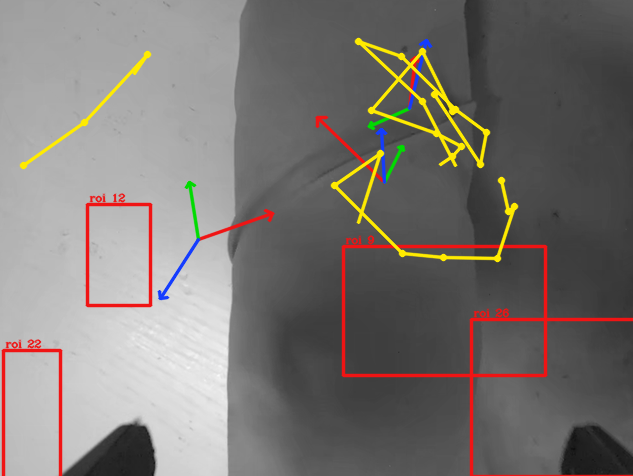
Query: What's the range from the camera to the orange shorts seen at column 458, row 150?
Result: 5.7 inches.
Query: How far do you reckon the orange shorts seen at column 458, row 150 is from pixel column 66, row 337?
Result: 7.2 inches.
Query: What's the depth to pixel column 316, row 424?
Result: 5.3 inches.
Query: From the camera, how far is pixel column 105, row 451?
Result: 3.5 inches.
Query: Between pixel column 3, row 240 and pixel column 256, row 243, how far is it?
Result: 5.3 inches.
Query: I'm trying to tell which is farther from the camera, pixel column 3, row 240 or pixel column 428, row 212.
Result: Pixel column 3, row 240.
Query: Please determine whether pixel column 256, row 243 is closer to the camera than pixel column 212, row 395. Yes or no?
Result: Yes.
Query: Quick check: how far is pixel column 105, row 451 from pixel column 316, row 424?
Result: 2.5 inches.
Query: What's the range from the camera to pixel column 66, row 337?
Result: 8.2 inches.
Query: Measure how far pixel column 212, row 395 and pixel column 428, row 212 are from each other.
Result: 5.1 inches.
